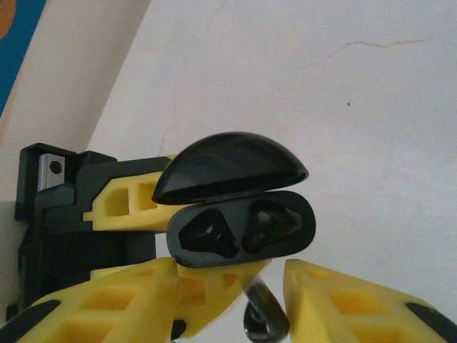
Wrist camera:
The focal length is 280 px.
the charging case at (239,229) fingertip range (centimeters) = 2
